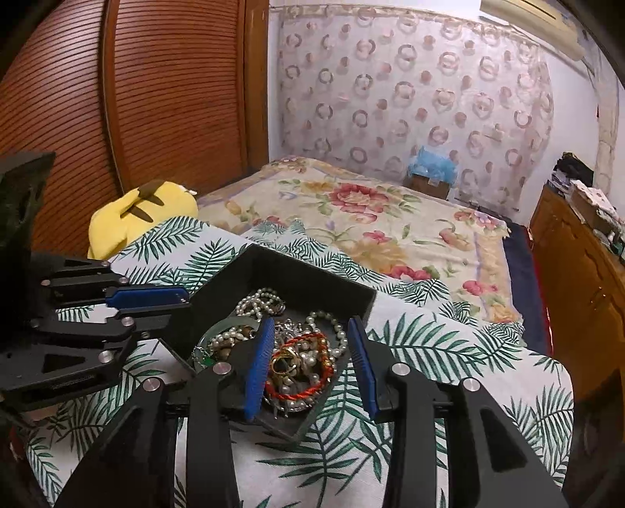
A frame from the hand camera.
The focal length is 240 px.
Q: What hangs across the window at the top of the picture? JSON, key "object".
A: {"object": "curtain"}
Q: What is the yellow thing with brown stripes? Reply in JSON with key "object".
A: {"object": "plush toy"}
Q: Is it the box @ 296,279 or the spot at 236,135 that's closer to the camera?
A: box @ 296,279
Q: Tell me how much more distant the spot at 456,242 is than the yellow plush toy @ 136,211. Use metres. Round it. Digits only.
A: 0.29
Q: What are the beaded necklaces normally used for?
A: Wearing around the neck
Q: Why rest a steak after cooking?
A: To keep its juices in
